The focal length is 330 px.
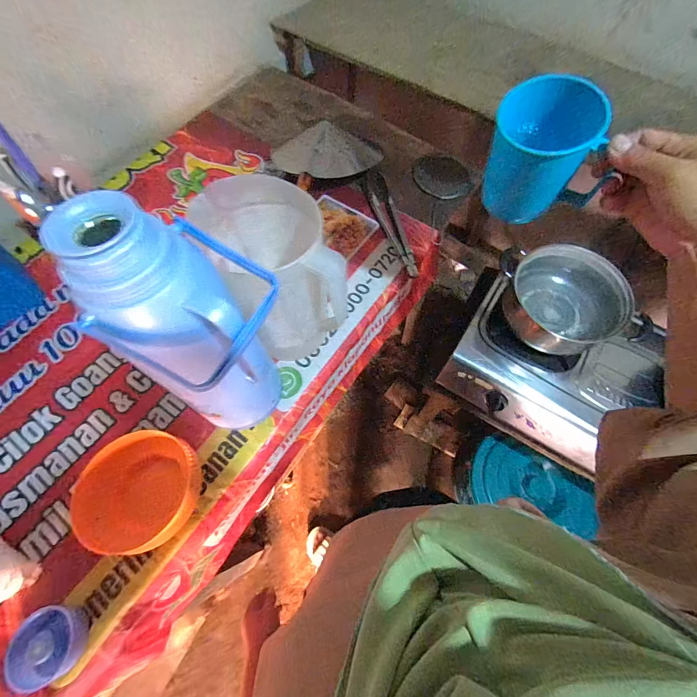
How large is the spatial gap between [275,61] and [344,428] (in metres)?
1.261

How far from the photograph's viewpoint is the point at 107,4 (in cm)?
70.5

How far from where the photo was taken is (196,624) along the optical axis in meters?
1.061

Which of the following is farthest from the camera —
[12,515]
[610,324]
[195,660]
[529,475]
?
[195,660]

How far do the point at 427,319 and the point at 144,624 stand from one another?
1195mm

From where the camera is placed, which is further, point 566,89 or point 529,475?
point 529,475

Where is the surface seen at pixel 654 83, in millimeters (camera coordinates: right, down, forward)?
(747, -646, 806)

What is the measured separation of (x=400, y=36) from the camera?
0.974 m

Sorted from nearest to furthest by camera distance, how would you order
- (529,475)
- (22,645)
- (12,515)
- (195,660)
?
(22,645) < (12,515) < (529,475) < (195,660)

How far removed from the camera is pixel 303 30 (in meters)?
0.900

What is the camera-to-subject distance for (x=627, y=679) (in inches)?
4.99

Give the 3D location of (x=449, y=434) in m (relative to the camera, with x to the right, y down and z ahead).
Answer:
(0.379, 0.323, 1.228)

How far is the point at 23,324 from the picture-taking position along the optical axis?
64.4 centimetres

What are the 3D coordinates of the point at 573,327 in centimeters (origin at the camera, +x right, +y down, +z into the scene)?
(50.3, -4.5, 73.4)

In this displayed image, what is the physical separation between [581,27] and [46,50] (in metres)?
1.245

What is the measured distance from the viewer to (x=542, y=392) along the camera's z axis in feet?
2.454

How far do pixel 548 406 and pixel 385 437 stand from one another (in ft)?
2.154

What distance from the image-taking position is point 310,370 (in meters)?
0.582

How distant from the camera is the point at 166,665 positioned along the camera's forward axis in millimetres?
1019

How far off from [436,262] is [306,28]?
96.8cm

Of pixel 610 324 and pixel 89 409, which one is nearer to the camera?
pixel 89 409

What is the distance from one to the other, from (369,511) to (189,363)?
41.55 inches
